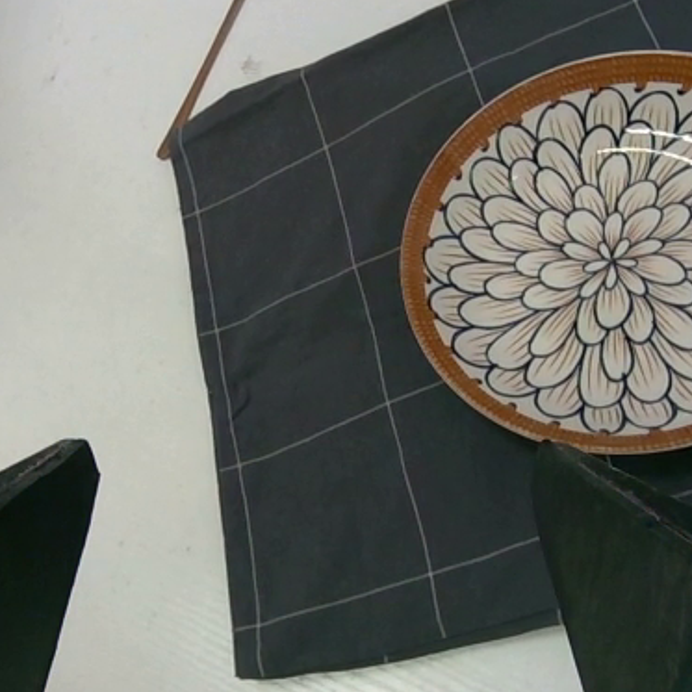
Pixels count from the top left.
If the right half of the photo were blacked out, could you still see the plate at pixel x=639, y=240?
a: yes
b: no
b
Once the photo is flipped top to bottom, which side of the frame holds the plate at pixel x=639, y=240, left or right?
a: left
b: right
b
